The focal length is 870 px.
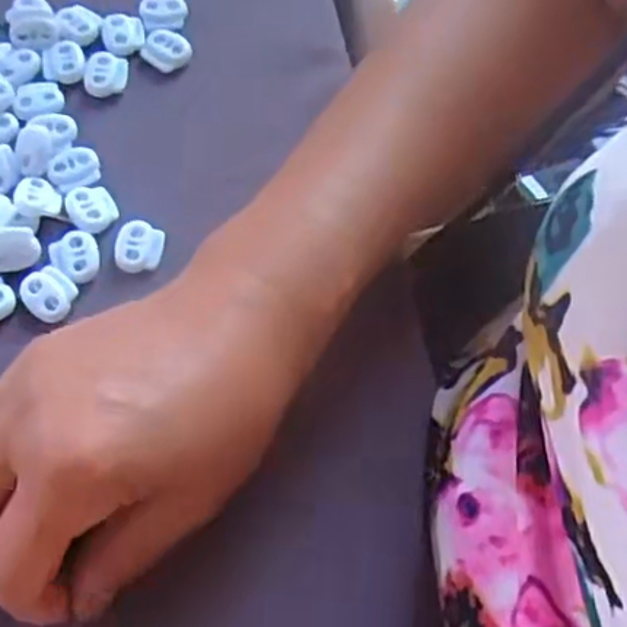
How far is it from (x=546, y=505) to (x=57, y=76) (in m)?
0.271

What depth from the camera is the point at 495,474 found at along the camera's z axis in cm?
27.9

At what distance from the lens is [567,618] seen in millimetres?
245

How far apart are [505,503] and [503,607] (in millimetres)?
30

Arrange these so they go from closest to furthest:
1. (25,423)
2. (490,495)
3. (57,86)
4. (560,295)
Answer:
(560,295)
(25,423)
(490,495)
(57,86)

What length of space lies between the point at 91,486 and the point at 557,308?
0.441 feet

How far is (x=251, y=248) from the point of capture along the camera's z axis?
0.955 feet

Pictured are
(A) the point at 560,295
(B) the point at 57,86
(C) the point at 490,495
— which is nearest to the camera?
(A) the point at 560,295

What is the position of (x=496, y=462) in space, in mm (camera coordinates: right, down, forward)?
(56, 46, 281)

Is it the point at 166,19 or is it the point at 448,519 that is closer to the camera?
the point at 448,519

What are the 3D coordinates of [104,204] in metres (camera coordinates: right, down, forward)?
(-0.086, -0.045, 0.352)

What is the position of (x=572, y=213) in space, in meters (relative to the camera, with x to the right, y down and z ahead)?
(0.058, -0.023, 0.204)

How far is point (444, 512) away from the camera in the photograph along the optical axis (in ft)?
0.938

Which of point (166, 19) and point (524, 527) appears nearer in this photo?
point (524, 527)

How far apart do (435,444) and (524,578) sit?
0.080 meters

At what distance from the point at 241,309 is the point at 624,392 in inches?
4.74

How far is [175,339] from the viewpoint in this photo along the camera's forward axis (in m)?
0.271

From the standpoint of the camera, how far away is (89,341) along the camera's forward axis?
0.273m

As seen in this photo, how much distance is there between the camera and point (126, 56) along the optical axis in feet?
1.266

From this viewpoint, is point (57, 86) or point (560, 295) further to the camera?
point (57, 86)

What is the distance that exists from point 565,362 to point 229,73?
0.804 feet

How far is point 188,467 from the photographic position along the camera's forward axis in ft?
0.854

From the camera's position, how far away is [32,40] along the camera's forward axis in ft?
1.256
